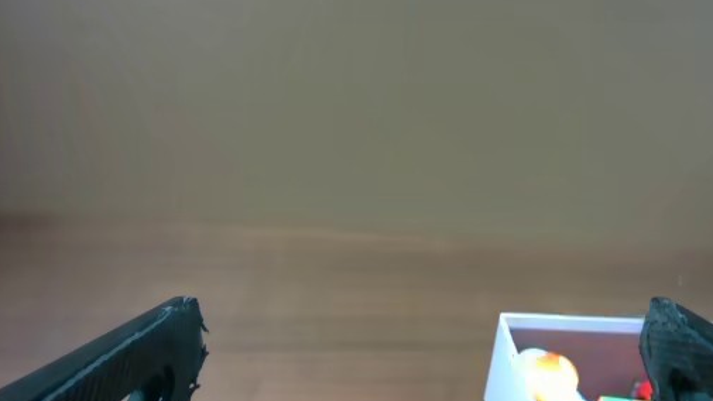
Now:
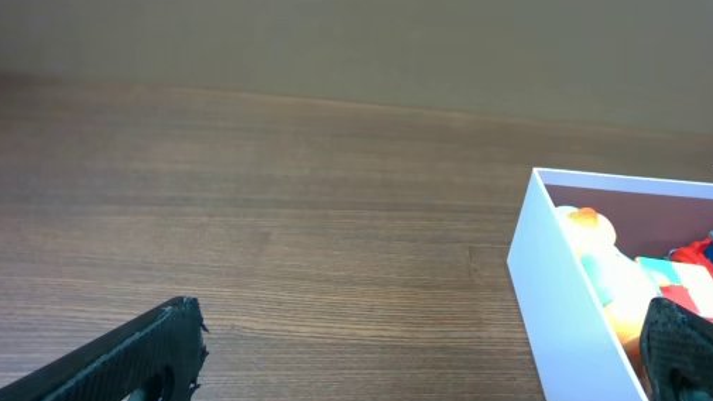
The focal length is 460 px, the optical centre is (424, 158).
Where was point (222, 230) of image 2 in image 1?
[215, 380]
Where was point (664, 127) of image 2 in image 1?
[630, 246]
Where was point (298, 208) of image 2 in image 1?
[288, 351]
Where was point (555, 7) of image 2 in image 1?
[521, 145]
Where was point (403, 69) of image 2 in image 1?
[386, 202]
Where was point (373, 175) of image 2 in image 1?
[359, 312]
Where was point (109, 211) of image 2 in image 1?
hidden
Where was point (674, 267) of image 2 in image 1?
out of view
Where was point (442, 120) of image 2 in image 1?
[423, 249]
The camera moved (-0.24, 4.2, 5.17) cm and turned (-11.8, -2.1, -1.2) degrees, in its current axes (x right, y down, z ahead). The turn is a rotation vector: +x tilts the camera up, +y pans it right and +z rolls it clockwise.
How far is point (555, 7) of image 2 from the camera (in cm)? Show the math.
Match in image 1: (521, 145)
Lens distortion: small
Corrected for the turn = (521, 145) rotated by (11.8, 2.1, 1.2) degrees = (543, 50)
Shift in y = 50 - 7 = 43 px
Pixels from centre = 50 - 158 = -108 px
Depth = (focal length × move down - pixels from centre × move ahead) / shift = (460 × 4.2 - (-108) × 5.17) / 43 = (1932 - (-558.36)) / 43 = 2490.36 / 43 = 57.9 cm
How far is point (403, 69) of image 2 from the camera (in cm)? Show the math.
Match in image 1: (386, 202)
Lens distortion: small
Corrected for the turn = (386, 202) rotated by (11.8, 2.1, 1.2) degrees = (403, 106)
Shift in y = 106 - 69 = 37 px
Pixels from centre = 106 - 158 = -52 px
Depth = (focal length × move down - pixels from centre × move ahead) / shift = (460 × 4.2 - (-52) × 5.17) / 37 = (1932 - (-268.84)) / 37 = 2200.84 / 37 = 59.5 cm
